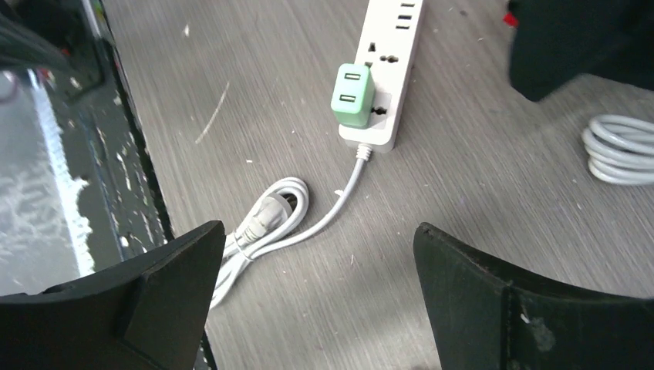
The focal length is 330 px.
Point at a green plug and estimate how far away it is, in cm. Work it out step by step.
Position in the image: (352, 96)
Edge pixels: (333, 92), (373, 99)
Apparent size = √((373 - 333)² + (99 - 92)²) = 41 px
Actual size ≈ 3.4 cm
Distance from the camera = focal length · actual size / apparent size = 330 · 3.4 / 41 = 27.4 cm
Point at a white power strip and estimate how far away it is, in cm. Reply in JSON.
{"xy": [393, 15], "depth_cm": 30.4}
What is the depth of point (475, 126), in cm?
30.3
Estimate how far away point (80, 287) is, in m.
0.075
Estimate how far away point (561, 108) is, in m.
0.286
